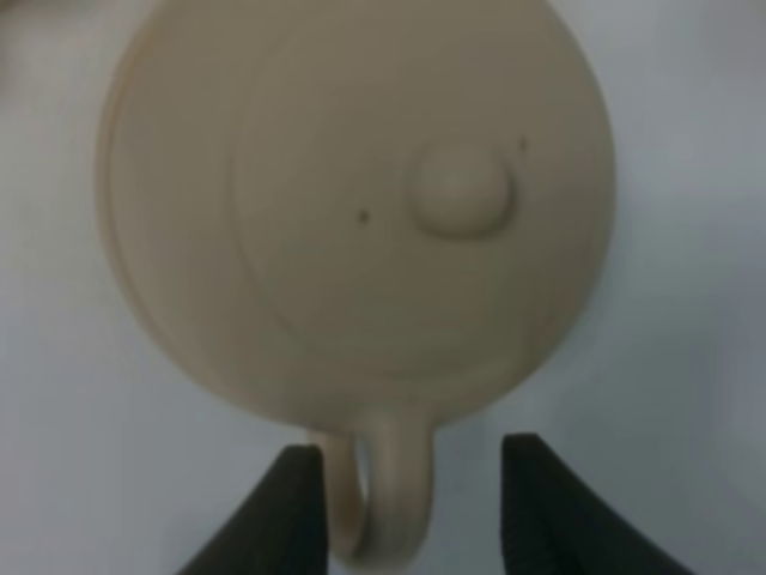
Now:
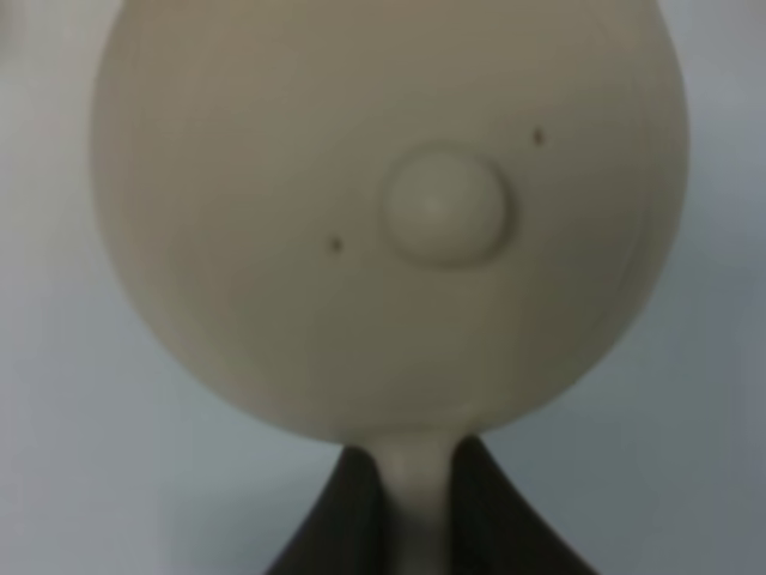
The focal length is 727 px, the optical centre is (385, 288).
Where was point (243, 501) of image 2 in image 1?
[207, 514]
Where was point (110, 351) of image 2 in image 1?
[81, 368]
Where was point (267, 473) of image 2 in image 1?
[230, 487]
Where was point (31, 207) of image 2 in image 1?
[11, 232]
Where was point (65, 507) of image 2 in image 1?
[34, 521]
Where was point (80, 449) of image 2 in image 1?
[50, 464]
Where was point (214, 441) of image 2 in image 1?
[180, 455]
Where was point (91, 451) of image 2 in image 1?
[61, 465]
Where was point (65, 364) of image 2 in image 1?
[38, 381]
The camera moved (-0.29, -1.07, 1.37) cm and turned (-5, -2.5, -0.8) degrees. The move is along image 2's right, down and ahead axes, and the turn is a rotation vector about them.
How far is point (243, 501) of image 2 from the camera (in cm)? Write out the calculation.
Same point in image 1: (207, 514)
Lens distortion: small
With the camera's turn undone = (207, 514) rotated by (5, 2.5, 0.8) degrees = (241, 442)
Disparity in y = 442 - 501 = -59 px
Pixels from centre = 442 - 288 = 154 px
Depth = (focal length * move down - pixels from centre * move ahead) / disparity = (727 * (-1.07) - 154 * 1.37) / (-59) = (-777.89 - 210.98) / (-59) = -988.87 / (-59) = 16.8 cm
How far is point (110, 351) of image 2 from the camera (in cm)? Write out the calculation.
Same point in image 1: (81, 368)
Lens distortion: small
With the camera's turn undone = (81, 368) rotated by (5, 2.5, 0.8) degrees = (119, 299)
Disparity in y = 299 - 351 = -52 px
Pixels from centre = 299 - 288 = 11 px
Depth = (focal length * move down - pixels from centre * move ahead) / disparity = (727 * (-1.07) - 11 * 1.37) / (-52) = (-777.89 - 15.07) / (-52) = -792.96 / (-52) = 15.2 cm
